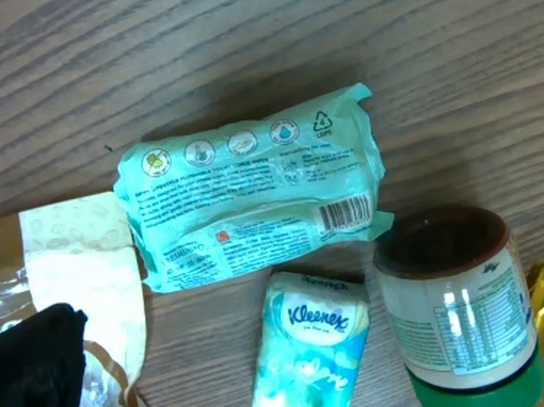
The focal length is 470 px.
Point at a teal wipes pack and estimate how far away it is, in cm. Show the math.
Pixel: (314, 314)
Edge pixels: (262, 343), (362, 355)
Apparent span = √((362 - 262)² + (355 - 343)²) = 101 px
Real span ≈ 5.1 cm
Depth = focal length · real span / apparent span = 470 · 5.1 / 101 = 23.7 cm
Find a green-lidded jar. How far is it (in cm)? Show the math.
Pixel: (447, 260)
Edge pixels: (397, 335), (528, 300)
Apparent span = √((528 - 397)² + (335 - 300)²) = 136 px
Real span ≈ 5.9 cm
Depth = focal length · real span / apparent span = 470 · 5.9 / 136 = 20.4 cm
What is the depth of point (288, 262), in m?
0.254
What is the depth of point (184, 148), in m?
0.205
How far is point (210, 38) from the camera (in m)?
0.221
